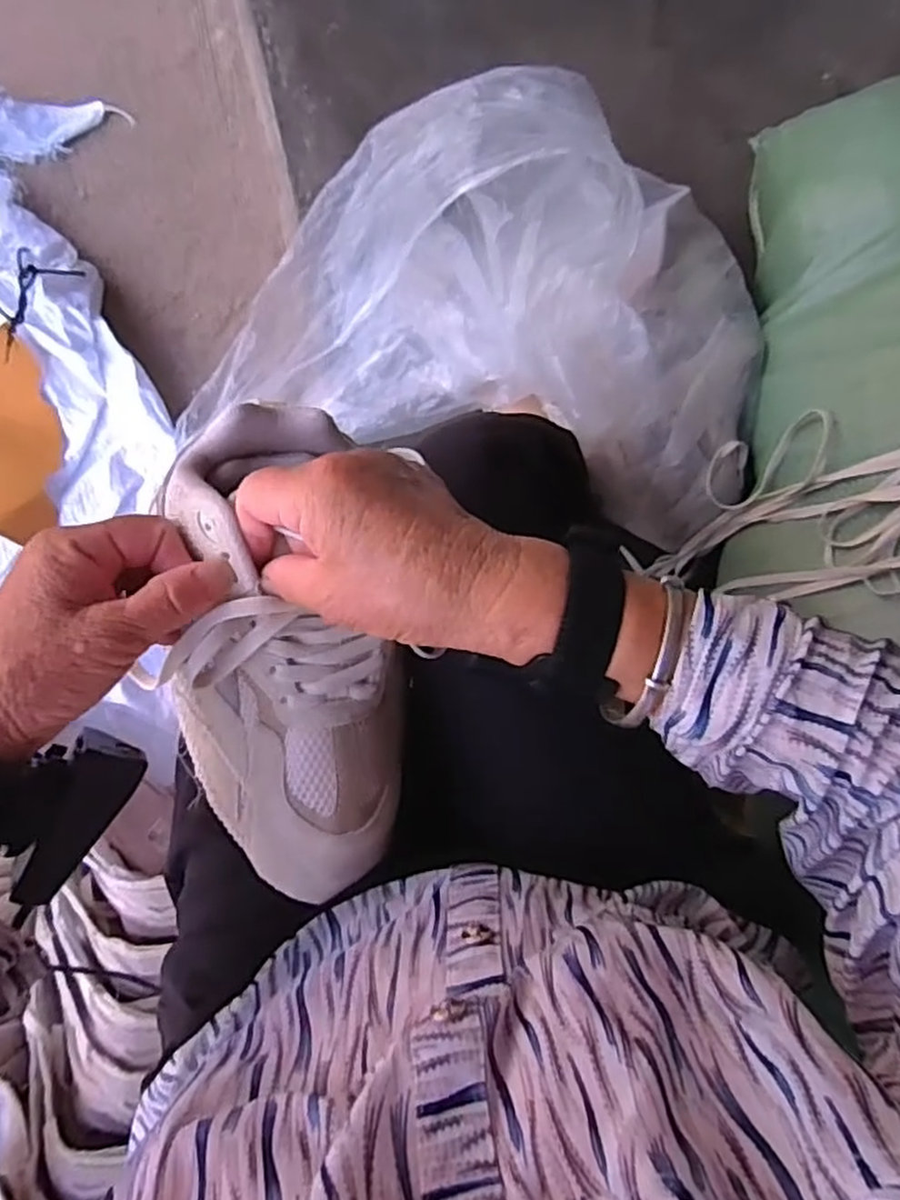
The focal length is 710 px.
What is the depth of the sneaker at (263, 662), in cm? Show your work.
Edge pixels: (282, 407), (282, 895)
Actual span across the line of sight ≈ 24.2 cm
Apparent span = 895 - 407 = 488 px
Distance from the camera = focal length · actual span / apparent span = 710 · 24.2 / 488 = 35.2 cm
